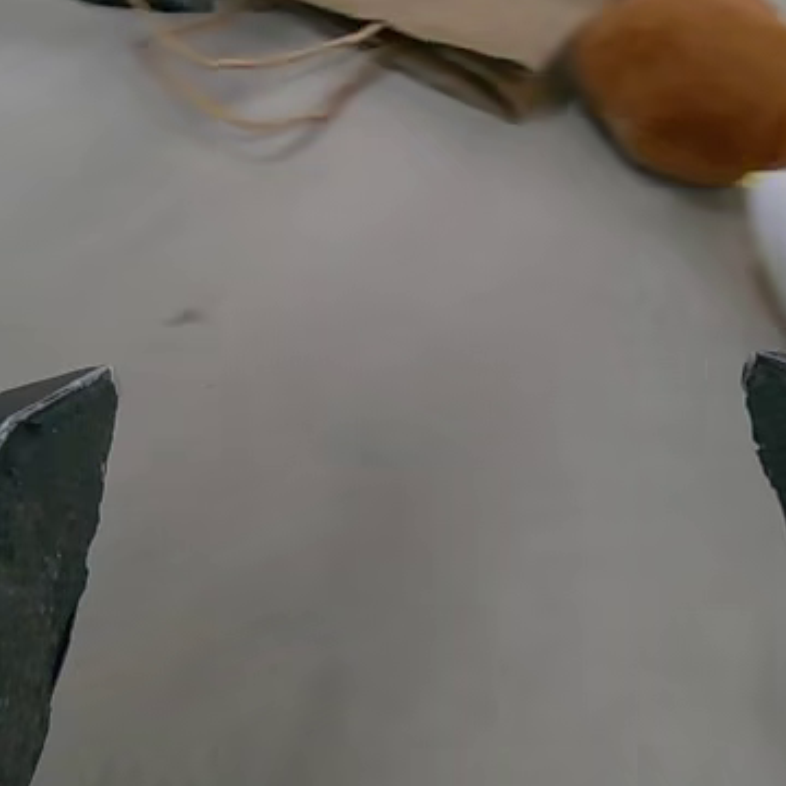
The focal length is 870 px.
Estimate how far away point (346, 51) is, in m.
0.335
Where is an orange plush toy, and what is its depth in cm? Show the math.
Location: (710, 90)
Edge pixels: (625, 151), (782, 18)
Size in the image = sqrt((782 - 625)^2 + (151 - 18)^2) = 206 px
Physical size ≈ 6.6 cm
Depth = focal length * physical size / size in the image = 870 * 6.6 / 206 = 27.9 cm
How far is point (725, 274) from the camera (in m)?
0.254
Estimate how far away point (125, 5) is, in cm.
33.8
